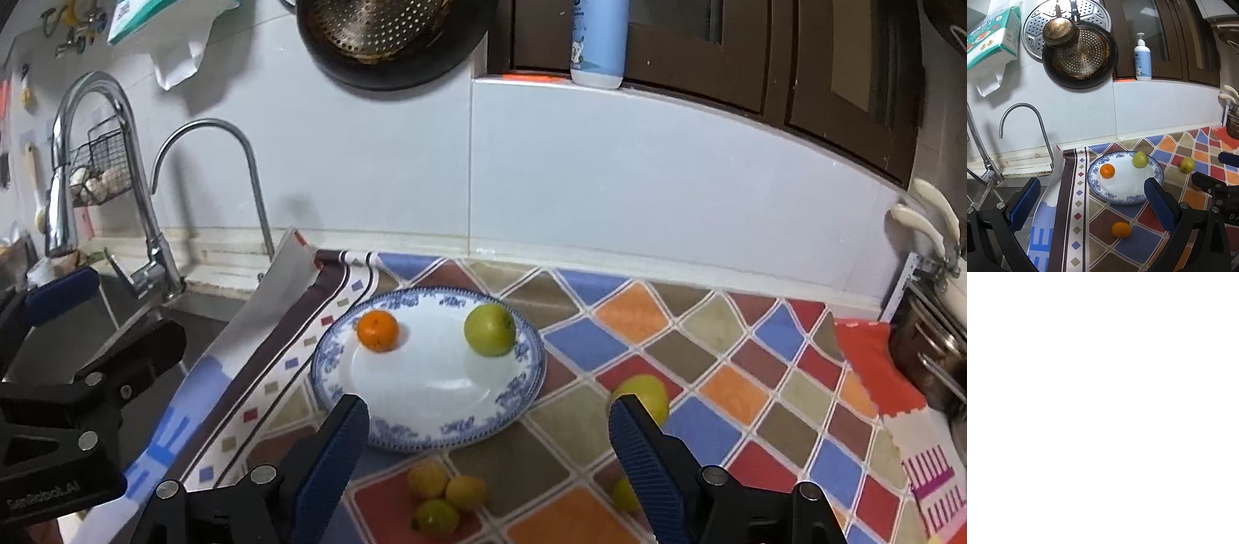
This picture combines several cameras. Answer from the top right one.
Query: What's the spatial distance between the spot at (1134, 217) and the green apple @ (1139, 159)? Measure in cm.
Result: 17.2cm
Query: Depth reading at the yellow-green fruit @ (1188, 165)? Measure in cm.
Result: 30.8cm
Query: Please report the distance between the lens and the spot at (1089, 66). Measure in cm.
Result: 32.2cm
